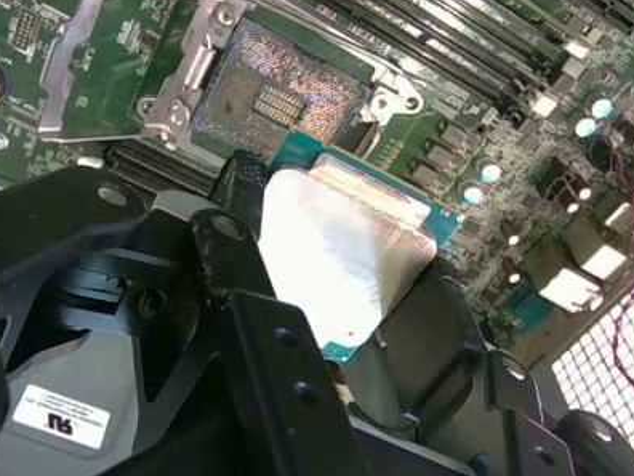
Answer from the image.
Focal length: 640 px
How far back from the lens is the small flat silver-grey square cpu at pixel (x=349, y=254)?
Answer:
0.144 metres
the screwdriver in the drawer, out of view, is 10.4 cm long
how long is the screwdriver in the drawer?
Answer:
10.4 cm
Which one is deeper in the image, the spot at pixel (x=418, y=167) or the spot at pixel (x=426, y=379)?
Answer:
the spot at pixel (x=418, y=167)
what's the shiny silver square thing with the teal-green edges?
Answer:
cpu
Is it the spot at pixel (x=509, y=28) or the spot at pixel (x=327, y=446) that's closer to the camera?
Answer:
the spot at pixel (x=327, y=446)
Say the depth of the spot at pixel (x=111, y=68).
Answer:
0.256 metres
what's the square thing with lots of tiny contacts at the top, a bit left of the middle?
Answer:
socket
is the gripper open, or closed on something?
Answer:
closed on something
